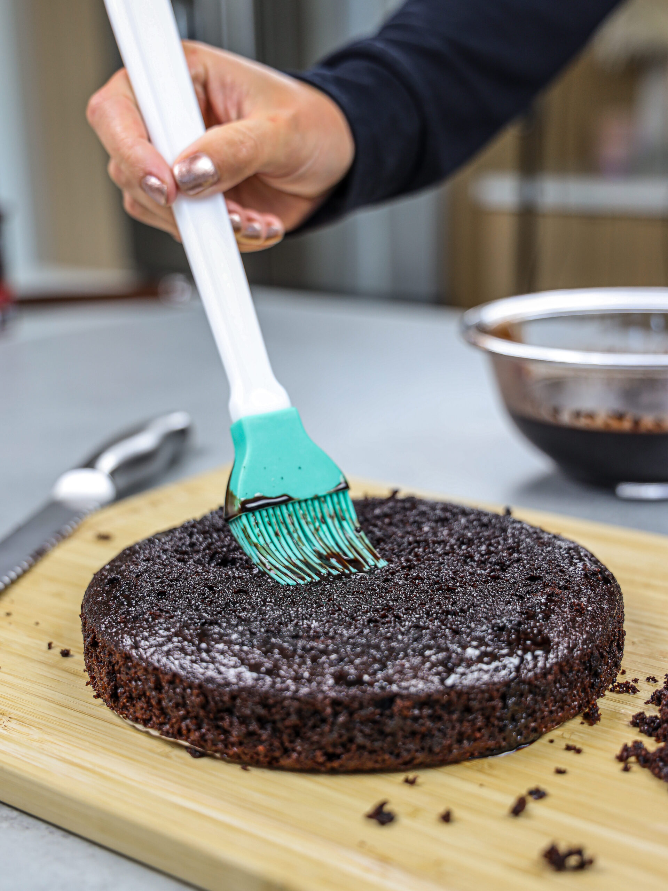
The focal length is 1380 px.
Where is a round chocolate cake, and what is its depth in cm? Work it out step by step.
Location: (357, 644)
Endpoints: (85, 653), (620, 635)
Apparent size = sqrt((620 - 85)^2 + (653 - 635)^2) = 535 px
Physical size ≈ 17.5 cm
Depth = focal length * physical size / apparent size = 1380 * 17.5 / 535 = 45.1 cm
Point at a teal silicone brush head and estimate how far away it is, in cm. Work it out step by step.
Location: (291, 503)
Endpoints: (243, 419), (332, 574)
Apparent size = sqrt((332 - 243)^2 + (574 - 419)^2) = 179 px
Physical size ≈ 6.3 cm
Depth = focal length * physical size / apparent size = 1380 * 6.3 / 179 = 48.6 cm
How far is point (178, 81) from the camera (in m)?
0.502
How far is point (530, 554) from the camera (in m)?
0.502
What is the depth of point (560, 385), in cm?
64.8
